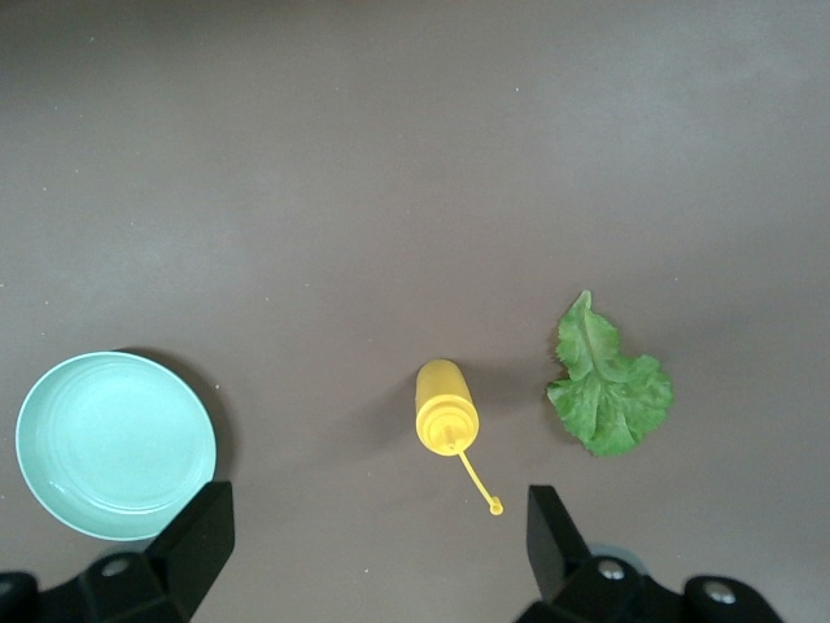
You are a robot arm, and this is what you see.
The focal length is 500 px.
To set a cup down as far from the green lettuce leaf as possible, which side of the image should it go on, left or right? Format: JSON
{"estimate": "left"}

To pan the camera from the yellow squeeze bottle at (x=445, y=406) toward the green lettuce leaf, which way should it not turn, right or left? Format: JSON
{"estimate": "left"}

